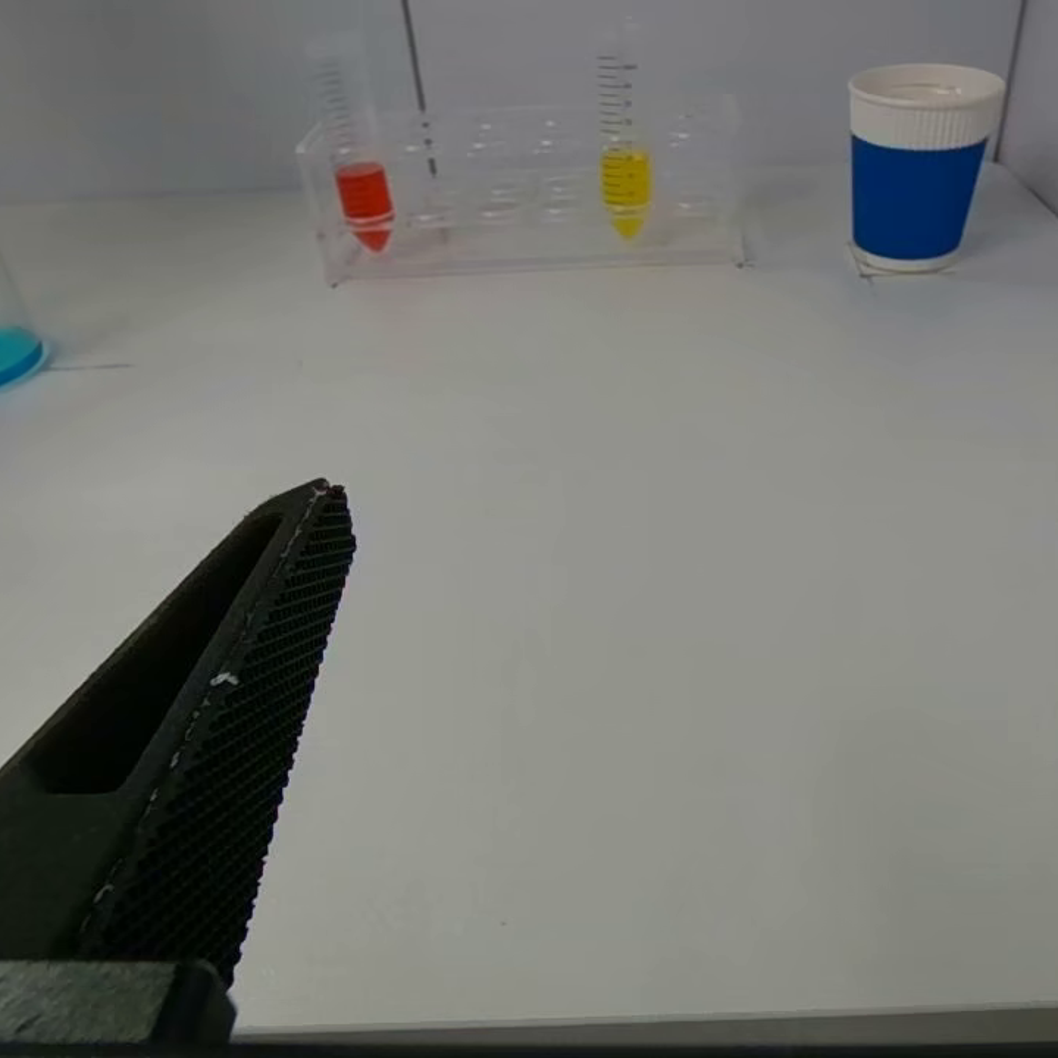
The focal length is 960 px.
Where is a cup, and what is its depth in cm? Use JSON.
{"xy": [922, 105], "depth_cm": 45.8}
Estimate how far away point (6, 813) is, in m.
0.074
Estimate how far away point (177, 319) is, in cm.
51.3
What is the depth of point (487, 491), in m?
0.373
